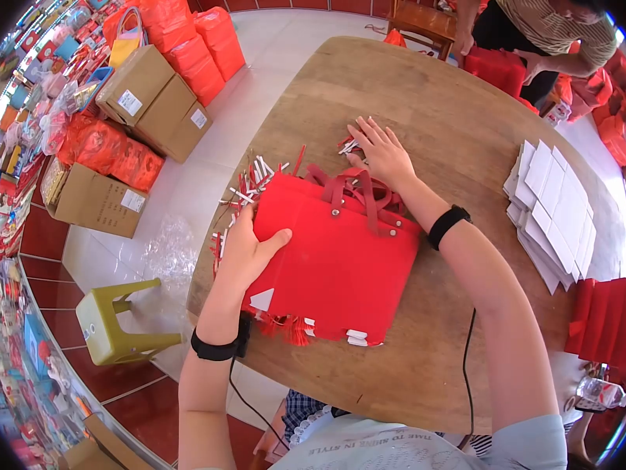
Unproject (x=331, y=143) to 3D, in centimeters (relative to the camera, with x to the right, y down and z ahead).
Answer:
(3.2, -16.1, 40.1)

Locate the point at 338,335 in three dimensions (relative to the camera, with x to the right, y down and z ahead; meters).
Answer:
(0.038, 0.149, 0.335)

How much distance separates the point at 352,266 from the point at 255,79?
5.767ft

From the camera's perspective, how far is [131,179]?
106.6cm

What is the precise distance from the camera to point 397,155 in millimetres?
352

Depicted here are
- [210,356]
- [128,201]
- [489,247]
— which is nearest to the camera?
[489,247]

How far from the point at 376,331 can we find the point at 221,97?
163.0cm

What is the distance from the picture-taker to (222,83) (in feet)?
4.332

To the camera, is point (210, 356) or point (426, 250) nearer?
point (210, 356)

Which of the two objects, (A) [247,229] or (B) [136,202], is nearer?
(A) [247,229]

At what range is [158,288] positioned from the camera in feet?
3.709

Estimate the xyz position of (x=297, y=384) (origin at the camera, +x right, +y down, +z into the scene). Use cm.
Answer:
(-2.5, 23.7, 32.8)

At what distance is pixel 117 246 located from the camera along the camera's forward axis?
7.958ft

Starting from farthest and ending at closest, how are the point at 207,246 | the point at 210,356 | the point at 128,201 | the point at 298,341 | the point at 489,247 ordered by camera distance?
the point at 128,201 → the point at 207,246 → the point at 298,341 → the point at 210,356 → the point at 489,247

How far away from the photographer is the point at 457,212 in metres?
0.274

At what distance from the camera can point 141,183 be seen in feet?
3.809

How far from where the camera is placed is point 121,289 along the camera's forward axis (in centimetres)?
103.8

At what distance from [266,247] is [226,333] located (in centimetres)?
11.9

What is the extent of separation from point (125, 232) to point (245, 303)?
133.3cm

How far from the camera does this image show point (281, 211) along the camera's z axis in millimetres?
315

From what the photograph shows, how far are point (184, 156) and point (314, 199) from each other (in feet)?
4.180

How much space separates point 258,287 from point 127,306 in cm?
140.2

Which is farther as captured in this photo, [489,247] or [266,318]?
[266,318]
